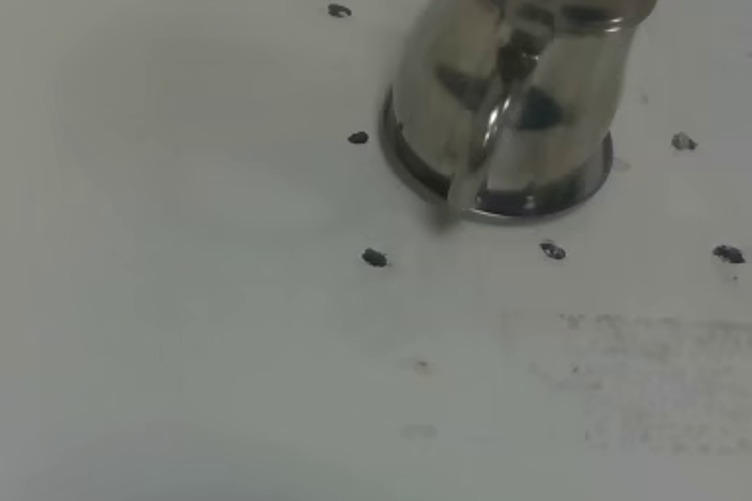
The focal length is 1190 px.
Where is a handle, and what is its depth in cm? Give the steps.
Pixel: (521, 52)
Edges: (452, 214), (529, 33)
Apparent size = √((529 - 452)² + (214 - 33)²) = 197 px
True size ≈ 7.2 cm
Depth = focal length · true size / apparent size = 1190 · 7.2 / 197 = 43.5 cm
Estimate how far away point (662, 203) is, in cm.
47.4
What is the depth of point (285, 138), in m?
0.48
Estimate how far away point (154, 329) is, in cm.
42.7
